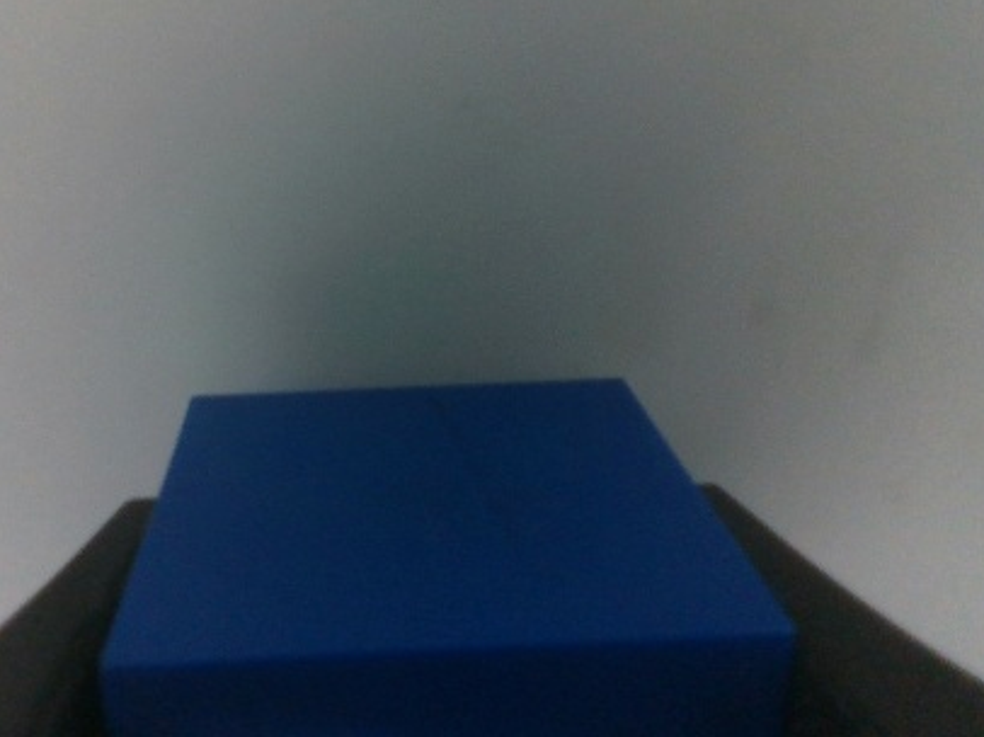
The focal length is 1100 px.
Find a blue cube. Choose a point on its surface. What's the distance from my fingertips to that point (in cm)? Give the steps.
Where the fingertips would meet: pixel (420, 587), depth ≈ 11.9 cm
Blue cube: pixel (442, 563), depth ≈ 9.8 cm
Ahead = object depth - fingertip depth = 9.8 - 11.9 = -2.1 cm
Right of the fingertips ≈ 0.1 cm
Down from the fingertips ≈ -0.8 cm
Straight-line distance = sqrt(ahead^2 + right^2 + down^2) = sqrt((-2.1)^2 + 0.1^2 + (-0.8)^2) = 2.2 cm
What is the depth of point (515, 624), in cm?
9.0
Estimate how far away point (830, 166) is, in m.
0.141
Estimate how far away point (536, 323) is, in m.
0.145
